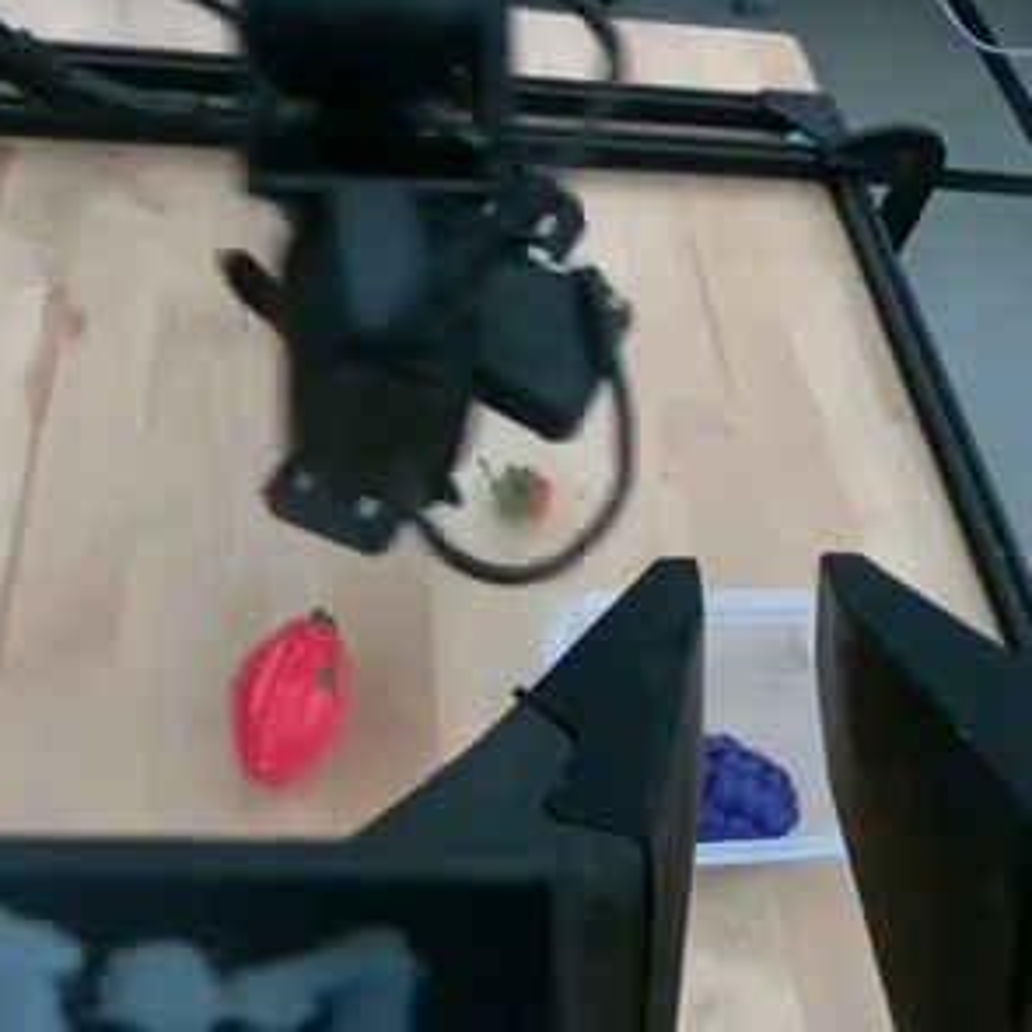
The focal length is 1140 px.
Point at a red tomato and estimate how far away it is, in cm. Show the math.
Pixel: (295, 683)
Endpoints: (290, 620), (290, 778)
Span in the image = 778 − 620 = 158 px
Physical span ≈ 6.4 cm
Depth = focal length × physical span / span in the image = 1140 × 6.4 / 158 = 46.2 cm
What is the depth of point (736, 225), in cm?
78.2
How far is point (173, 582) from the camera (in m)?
0.529
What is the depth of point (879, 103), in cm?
255.0
